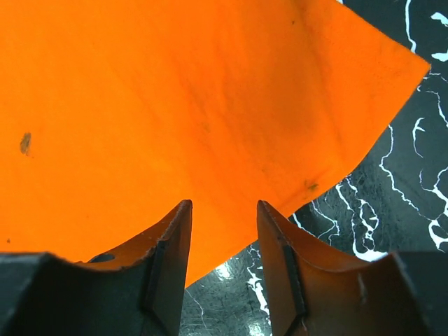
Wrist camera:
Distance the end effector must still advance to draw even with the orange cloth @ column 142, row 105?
9.3 centimeters
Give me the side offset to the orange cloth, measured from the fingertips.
6.3 centimeters left
